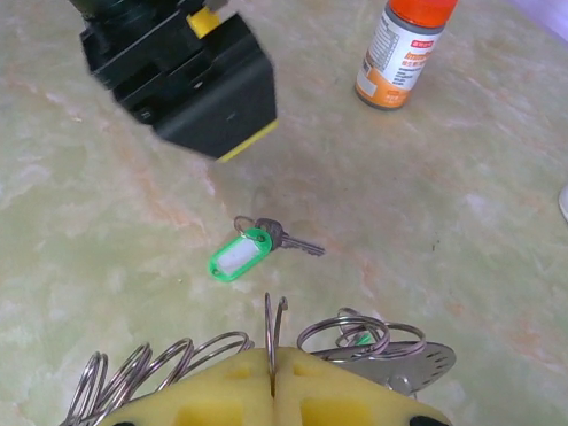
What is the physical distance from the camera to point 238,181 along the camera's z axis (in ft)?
1.117

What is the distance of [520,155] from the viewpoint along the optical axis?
0.426 m

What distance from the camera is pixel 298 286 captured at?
0.982 feet

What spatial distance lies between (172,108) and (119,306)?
5.44 inches

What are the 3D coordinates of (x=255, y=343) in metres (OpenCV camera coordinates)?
(-0.017, 0.078, 0.271)

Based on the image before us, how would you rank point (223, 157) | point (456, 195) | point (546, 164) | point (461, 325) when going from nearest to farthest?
point (223, 157)
point (461, 325)
point (456, 195)
point (546, 164)

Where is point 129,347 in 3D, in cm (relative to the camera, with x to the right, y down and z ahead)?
(-8.9, 7.7, 25.4)

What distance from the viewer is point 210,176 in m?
0.338

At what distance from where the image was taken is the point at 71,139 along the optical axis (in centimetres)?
33.2

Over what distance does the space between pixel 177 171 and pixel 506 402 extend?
0.267 meters

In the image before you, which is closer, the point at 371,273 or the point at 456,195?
the point at 371,273

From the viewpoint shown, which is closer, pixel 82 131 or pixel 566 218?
pixel 82 131

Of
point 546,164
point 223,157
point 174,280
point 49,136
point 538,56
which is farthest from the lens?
point 538,56

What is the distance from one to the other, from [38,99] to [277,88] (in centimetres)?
20.5

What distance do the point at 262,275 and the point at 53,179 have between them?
163 mm

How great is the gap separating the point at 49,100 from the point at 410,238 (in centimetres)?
30.6

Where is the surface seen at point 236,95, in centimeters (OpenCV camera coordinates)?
(-2.0, -5.0, 18.9)

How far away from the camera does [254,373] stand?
0.080 meters

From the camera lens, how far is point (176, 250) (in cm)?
29.6

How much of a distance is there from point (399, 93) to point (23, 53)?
1.111ft

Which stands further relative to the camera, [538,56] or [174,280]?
[538,56]

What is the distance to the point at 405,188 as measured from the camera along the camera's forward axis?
0.371 metres

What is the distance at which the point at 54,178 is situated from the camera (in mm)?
309
